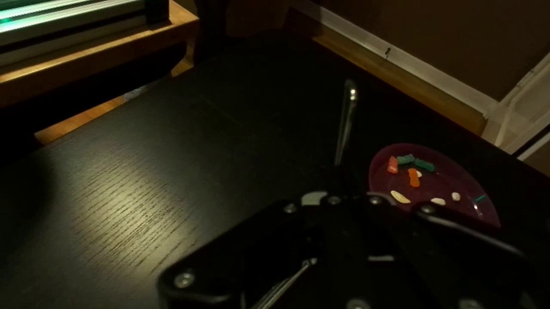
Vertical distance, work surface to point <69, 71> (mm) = 41
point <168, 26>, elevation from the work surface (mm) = 54
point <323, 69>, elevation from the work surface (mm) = 0
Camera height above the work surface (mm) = 316
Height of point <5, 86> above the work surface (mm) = 50
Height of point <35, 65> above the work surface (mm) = 56
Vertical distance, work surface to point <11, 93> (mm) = 40
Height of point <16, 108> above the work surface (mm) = 16
